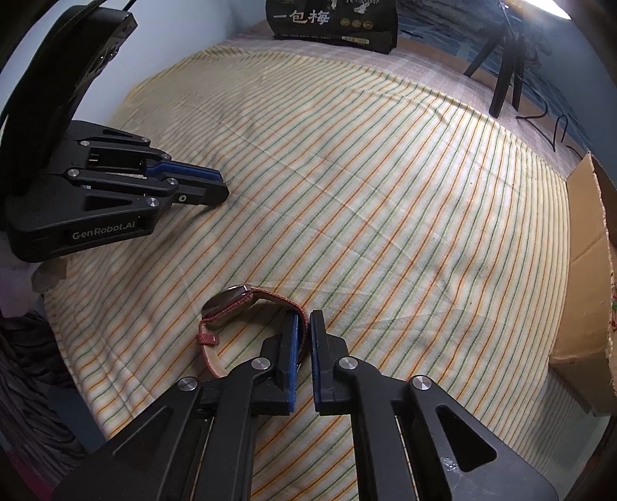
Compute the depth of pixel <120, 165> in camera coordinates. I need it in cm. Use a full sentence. In this image, the depth of pixel <120, 165> is roughly 11.3 cm.
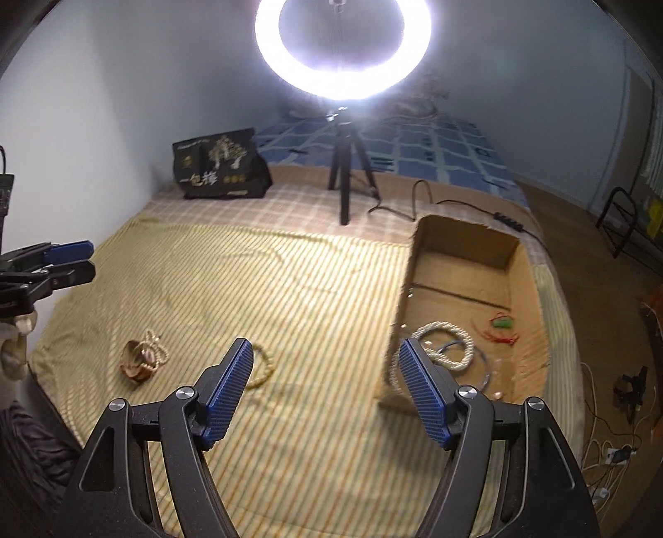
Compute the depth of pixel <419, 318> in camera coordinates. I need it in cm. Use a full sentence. In this image, the depth of pixel <419, 318> is roughly 29.3 cm.
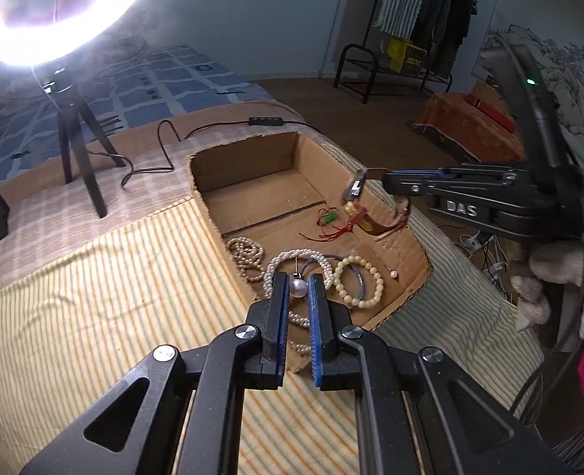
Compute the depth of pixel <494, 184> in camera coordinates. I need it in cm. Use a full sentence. In this image, the depth of pixel <494, 184> is roughly 10.4 cm.
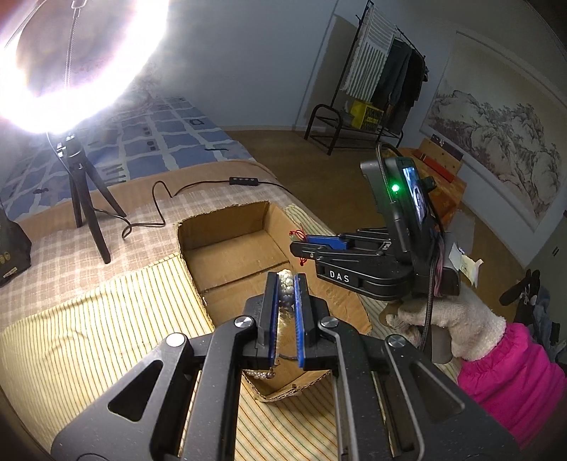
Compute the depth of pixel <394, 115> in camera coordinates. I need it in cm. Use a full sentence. In this image, the depth of pixel <394, 115> is roughly 199.5 cm.
